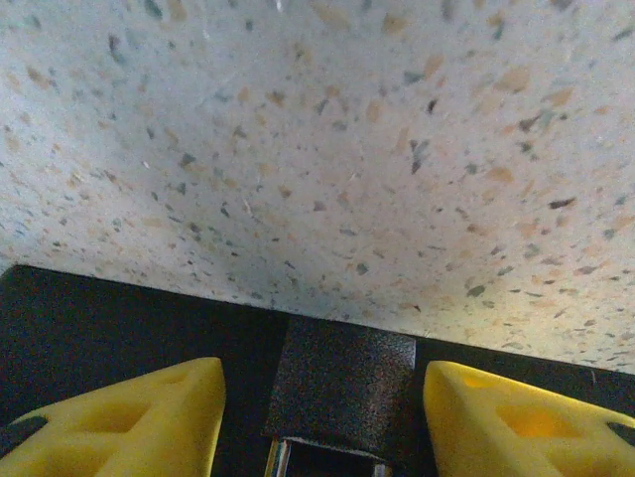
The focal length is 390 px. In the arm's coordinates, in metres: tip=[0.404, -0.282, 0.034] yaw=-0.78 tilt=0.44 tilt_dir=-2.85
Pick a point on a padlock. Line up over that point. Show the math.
Padlock: pixel (342, 383)
Going straight down, the gripper lands at: (322, 380)
Gap right in the image ≈ 0.005 m
Gap up in the image ≈ 0.008 m
Image right, in the arm's axes = (cos(yaw), sin(yaw)) = (cos(-0.78), sin(-0.78)) = (0.711, -0.703)
Image up, in the arm's axes = (-sin(yaw), cos(yaw)) = (0.703, 0.711)
Move = gap right * image right + gap up * image up = 0.005 * (0.711, -0.703) + 0.008 * (0.703, 0.711) = (0.009, 0.002) m
Target = tip + move = (0.404, -0.282) + (0.009, 0.002) = (0.413, -0.280) m
Distance to move = sqrt(0.009^2 + 0.002^2) = 0.009 m
Already lined up (within 0.02 m)? 0.009 < 0.02, so yes
